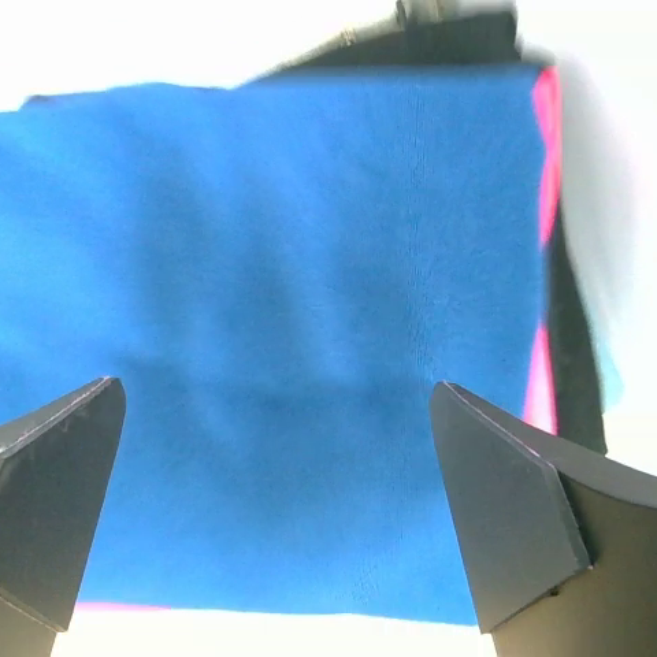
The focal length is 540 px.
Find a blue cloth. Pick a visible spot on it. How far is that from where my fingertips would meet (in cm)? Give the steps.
Where the fingertips would meet: at (272, 392), depth ~ 14.9 cm
Blue cloth: at (285, 253), depth ~ 19.9 cm
Forward = object depth - fingertip depth = 19.9 - 14.9 = 5.0 cm
Right of the fingertips ~ 0.4 cm
Down from the fingertips ~ -4.5 cm
Distance = sqrt(forward**2 + right**2 + down**2) = sqrt(5.0**2 + 0.4**2 + (-4.5)**2) = 6.7 cm
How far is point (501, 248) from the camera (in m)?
0.18
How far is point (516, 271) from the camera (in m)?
0.18
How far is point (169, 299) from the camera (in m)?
0.21
